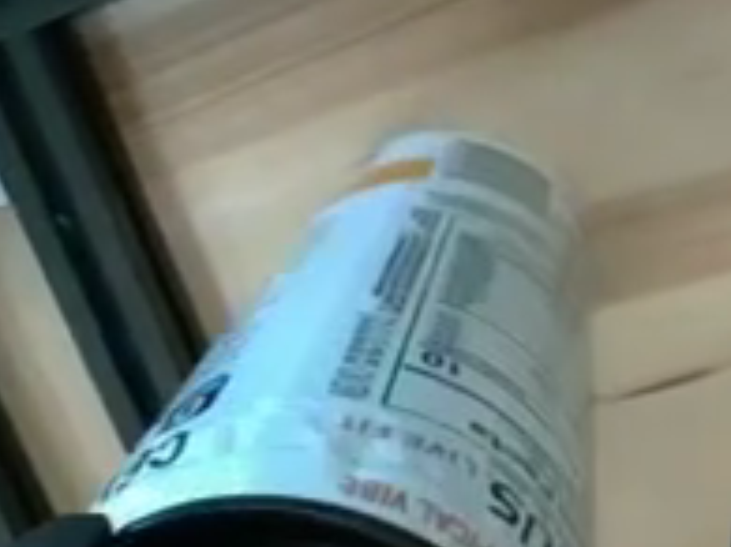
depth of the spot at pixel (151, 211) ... 0.26m
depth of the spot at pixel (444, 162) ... 0.20m
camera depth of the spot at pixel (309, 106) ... 0.25m
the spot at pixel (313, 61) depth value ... 0.25m
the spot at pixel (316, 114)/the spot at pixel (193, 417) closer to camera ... The spot at pixel (193, 417)
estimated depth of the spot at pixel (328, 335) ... 0.13m
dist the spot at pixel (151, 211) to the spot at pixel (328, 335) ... 0.15m
